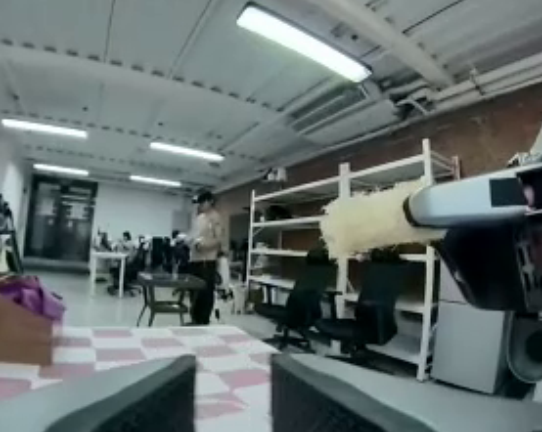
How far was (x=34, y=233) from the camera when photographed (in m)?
4.483

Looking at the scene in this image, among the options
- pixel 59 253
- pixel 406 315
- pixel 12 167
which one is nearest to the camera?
pixel 406 315

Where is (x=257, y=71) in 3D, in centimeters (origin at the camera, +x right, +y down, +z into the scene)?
(-12.7, -158.8, 302.9)

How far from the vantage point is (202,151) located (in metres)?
4.543

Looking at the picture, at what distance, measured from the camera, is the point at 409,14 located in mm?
2067

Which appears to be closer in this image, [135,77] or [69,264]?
[135,77]

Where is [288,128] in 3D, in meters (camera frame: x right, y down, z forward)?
(0.260, -1.242, 4.067)

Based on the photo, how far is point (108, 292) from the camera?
4.713 metres

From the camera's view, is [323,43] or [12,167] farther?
[12,167]

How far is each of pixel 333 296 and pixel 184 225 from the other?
11.793ft

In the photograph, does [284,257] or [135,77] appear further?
[284,257]

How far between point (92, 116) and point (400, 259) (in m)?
4.569

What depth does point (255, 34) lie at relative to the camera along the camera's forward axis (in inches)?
95.83

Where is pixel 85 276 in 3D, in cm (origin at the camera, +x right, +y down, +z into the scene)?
(-350.2, 117.7, 488.1)

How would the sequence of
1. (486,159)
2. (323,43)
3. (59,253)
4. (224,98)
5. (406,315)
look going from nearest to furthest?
(323,43) < (486,159) < (406,315) < (224,98) < (59,253)

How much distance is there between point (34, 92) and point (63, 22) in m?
1.695

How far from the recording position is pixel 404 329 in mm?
2887

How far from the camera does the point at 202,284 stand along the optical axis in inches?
113.98

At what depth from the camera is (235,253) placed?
5364 millimetres

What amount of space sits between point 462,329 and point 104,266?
18.442 feet

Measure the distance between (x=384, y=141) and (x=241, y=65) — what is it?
6.340 ft

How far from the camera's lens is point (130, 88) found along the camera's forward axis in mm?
3266

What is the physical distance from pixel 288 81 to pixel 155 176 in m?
3.103
